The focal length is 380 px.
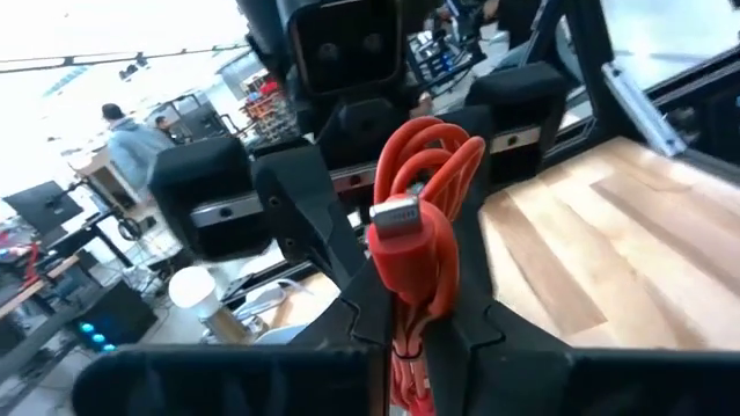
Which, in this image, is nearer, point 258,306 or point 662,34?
point 258,306

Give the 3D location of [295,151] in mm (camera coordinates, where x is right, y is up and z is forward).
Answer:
(-29, 23, 150)

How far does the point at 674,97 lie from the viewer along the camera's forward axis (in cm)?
53.3

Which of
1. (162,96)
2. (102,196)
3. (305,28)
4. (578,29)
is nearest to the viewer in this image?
(305,28)

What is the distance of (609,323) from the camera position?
319 millimetres

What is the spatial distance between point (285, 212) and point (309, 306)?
1.533ft

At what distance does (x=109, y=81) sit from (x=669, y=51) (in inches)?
213.27

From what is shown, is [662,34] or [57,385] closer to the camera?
[662,34]

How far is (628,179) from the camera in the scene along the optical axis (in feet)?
1.536

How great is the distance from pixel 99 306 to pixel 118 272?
2.392 ft

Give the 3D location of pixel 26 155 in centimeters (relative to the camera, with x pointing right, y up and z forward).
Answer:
(-355.7, 53.9, 386.5)

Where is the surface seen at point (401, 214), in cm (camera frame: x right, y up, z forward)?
(0.6, -0.1, 7.1)

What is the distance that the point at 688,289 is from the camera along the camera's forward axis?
0.310 meters

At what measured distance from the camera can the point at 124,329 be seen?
316.6 centimetres

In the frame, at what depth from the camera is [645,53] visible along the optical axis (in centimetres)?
282.6

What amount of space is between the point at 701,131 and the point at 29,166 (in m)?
5.210

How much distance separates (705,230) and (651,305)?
106mm

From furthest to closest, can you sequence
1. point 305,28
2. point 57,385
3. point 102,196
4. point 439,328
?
1. point 102,196
2. point 57,385
3. point 305,28
4. point 439,328

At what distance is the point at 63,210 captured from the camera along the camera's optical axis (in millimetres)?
3539

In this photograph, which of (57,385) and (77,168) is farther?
(77,168)

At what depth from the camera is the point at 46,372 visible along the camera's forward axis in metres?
2.946

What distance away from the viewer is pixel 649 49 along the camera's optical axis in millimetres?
2813

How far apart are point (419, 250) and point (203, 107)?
537.1 centimetres
